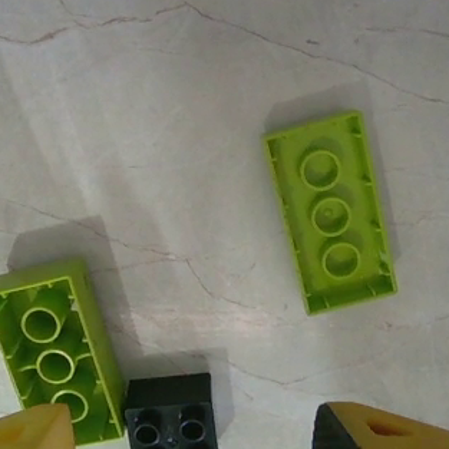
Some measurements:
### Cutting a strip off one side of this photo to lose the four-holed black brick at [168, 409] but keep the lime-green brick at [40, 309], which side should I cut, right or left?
right

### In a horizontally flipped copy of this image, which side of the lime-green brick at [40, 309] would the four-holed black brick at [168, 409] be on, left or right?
left

